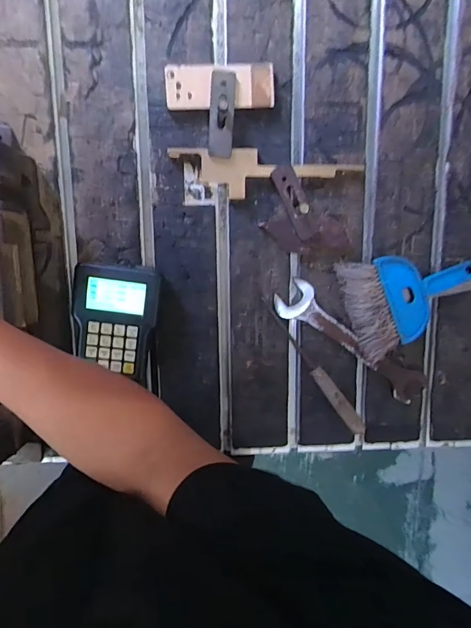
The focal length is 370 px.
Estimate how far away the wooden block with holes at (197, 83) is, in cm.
46.8
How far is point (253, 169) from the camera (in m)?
0.477
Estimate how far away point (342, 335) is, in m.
0.517
